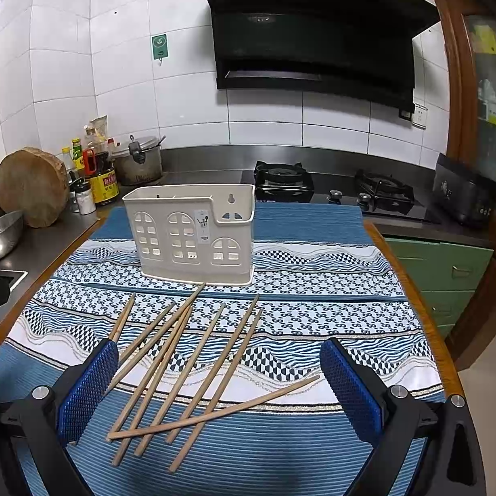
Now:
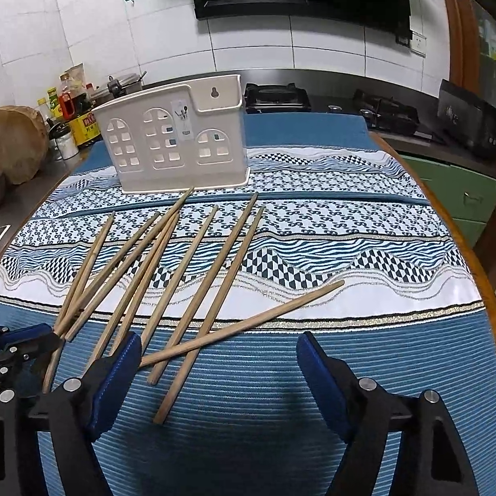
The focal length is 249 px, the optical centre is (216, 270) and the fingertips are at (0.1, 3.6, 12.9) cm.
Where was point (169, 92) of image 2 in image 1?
[194, 201]
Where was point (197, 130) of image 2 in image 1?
[214, 237]
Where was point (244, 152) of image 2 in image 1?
[251, 258]
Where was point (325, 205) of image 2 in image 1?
[313, 307]
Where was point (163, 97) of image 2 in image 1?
[188, 204]
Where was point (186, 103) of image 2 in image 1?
[207, 213]
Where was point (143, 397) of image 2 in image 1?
[159, 451]
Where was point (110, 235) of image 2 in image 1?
[132, 315]
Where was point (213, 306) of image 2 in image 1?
[218, 390]
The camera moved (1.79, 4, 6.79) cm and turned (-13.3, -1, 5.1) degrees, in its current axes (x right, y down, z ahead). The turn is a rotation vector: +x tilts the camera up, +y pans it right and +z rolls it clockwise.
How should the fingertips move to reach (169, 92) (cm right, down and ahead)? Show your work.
Same point in image 1: (194, 201)
Lens distortion: too large to triangulate
Depth by eye ≈ 22.2 cm
Right of the camera ≈ -5.3 cm
Down from the camera ≈ -19.9 cm
From the fingertips = (right, down, depth) − fingertips = (-5.3, -19.9, 22.2) − (0.1, 3.6, 12.9) = (-5.4, -23.5, 9.3) cm
If I closed now, would that point be between the fingertips? no
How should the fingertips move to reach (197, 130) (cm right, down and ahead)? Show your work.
Same point in image 1: (214, 237)
Lens distortion: too large to triangulate
Depth by eye ≈ 26.0 cm
Right of the camera ≈ -2.2 cm
Down from the camera ≈ -16.4 cm
From the fingertips = (right, down, depth) − fingertips = (-2.2, -16.4, 26.0) − (0.1, 3.6, 12.9) = (-2.3, -20.0, 13.1) cm
If I closed now, would that point be between the fingertips? no
